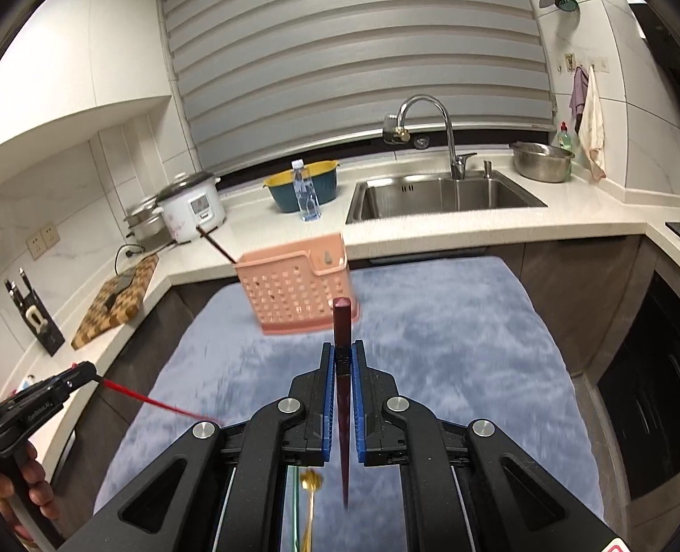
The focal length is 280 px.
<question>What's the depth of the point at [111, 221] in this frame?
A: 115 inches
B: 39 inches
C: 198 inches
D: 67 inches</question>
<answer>B</answer>
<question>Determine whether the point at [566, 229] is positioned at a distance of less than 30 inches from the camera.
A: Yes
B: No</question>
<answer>A</answer>
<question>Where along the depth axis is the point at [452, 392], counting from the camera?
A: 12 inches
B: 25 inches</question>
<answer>A</answer>
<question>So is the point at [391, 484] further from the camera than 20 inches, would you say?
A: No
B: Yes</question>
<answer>A</answer>
